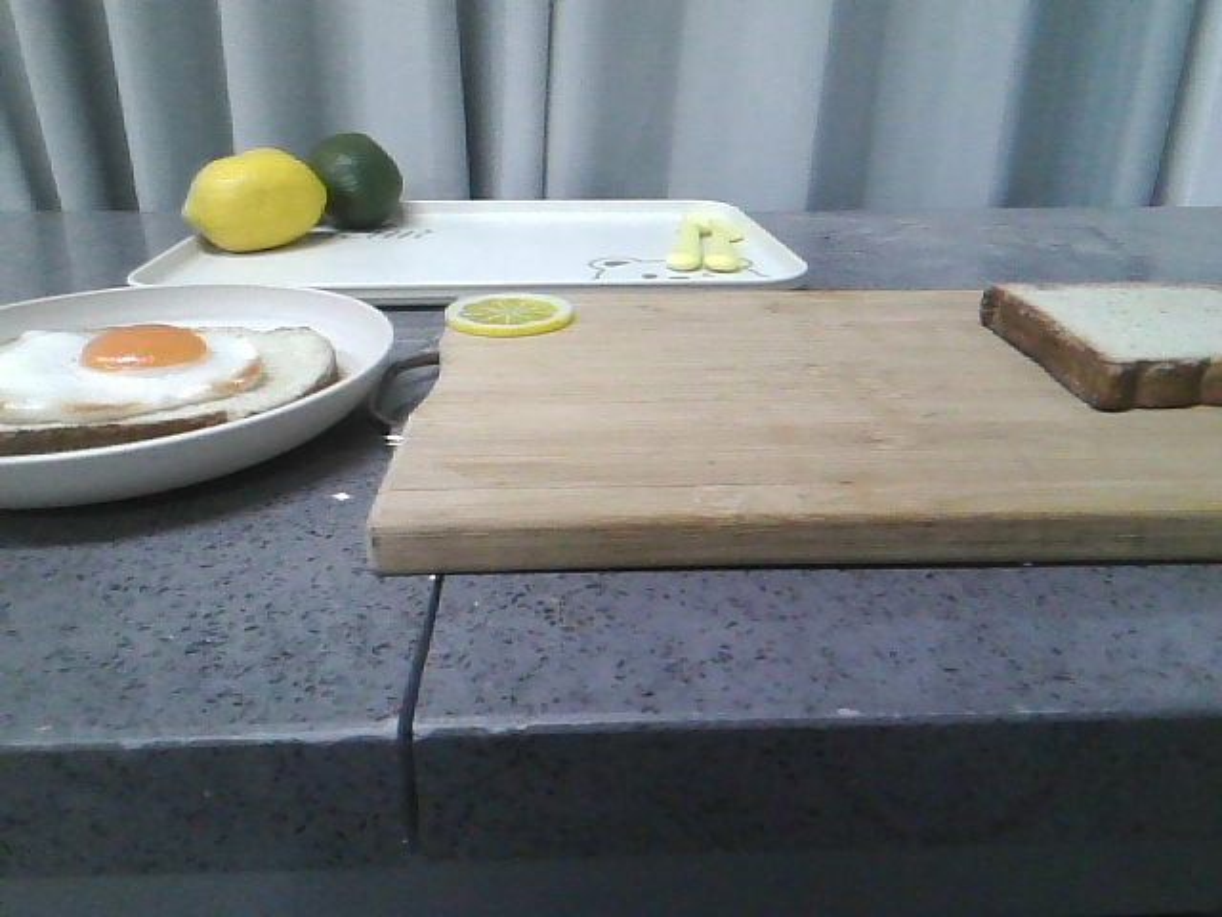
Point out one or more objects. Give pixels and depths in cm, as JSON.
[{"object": "fried egg", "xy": [126, 363], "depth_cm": 33.3}, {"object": "white round plate", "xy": [168, 461], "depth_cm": 27.6}, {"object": "white bread slice", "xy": [1114, 363], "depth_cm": 32.1}, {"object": "green lime", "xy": [365, 182], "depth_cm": 65.7}, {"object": "grey curtain", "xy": [107, 106], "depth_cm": 85.3}, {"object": "lemon slice", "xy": [547, 316], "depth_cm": 41.2}]
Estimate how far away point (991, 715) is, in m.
0.21
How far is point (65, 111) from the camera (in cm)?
76.1
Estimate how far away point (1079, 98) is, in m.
0.84
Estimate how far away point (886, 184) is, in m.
0.87
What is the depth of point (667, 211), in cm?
73.9
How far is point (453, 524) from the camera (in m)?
0.25
